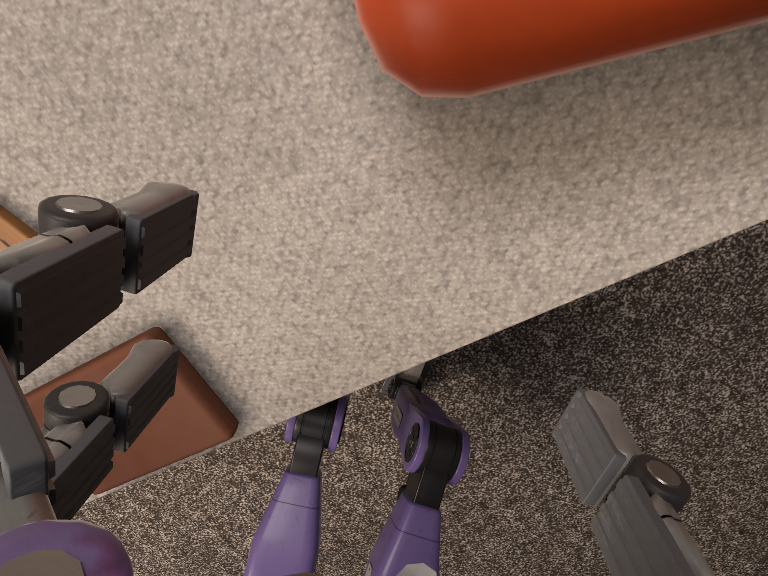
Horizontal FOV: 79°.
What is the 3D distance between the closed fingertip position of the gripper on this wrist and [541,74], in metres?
0.119

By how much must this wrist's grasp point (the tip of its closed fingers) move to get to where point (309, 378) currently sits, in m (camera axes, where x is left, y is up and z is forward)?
(0.059, -0.050, 0.222)

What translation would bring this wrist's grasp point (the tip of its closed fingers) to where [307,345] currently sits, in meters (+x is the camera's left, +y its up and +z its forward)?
(0.058, -0.022, 0.209)

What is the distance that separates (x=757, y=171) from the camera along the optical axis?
0.288m

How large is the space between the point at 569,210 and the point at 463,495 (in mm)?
1355

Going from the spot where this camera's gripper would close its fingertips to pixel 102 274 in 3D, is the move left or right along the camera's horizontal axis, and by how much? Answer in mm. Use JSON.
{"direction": "left", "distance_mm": 56}

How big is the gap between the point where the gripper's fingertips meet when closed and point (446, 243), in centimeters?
18.1

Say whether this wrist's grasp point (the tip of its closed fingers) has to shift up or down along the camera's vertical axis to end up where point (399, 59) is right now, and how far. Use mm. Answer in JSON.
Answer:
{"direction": "up", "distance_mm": 102}

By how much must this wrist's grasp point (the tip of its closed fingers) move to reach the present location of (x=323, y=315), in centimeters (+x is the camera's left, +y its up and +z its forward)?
(4.4, 0.2, 19.7)

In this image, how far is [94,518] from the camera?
5.293 ft

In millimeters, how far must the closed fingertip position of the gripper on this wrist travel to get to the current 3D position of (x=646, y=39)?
138

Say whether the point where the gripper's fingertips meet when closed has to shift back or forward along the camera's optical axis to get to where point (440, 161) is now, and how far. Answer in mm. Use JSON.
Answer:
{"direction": "forward", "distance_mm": 144}

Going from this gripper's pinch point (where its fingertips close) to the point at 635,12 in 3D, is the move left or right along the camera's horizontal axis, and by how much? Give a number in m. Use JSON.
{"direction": "right", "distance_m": 0.080}

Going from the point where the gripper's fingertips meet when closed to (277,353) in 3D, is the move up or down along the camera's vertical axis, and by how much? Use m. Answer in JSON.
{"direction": "down", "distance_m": 0.029}

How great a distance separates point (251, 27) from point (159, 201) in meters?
0.204

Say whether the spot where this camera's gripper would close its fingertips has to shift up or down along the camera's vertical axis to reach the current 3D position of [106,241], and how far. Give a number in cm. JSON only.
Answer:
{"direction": "up", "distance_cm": 3.2}

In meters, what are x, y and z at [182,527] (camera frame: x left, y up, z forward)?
(0.694, -0.824, 1.605)

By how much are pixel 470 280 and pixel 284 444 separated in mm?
1241

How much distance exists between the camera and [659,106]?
0.276 metres

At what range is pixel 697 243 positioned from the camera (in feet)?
1.014
